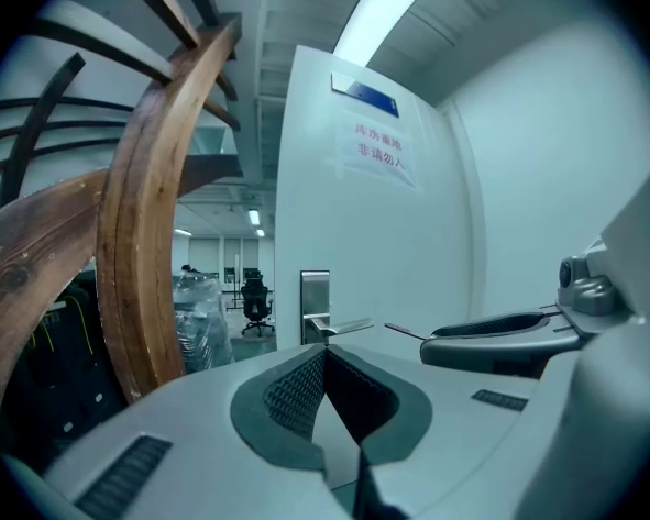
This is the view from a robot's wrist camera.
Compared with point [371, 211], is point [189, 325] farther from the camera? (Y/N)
Y
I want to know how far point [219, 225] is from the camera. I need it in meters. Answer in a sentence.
I'd say 3.062 m.
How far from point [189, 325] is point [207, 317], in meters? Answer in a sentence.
I'd say 0.127 m.
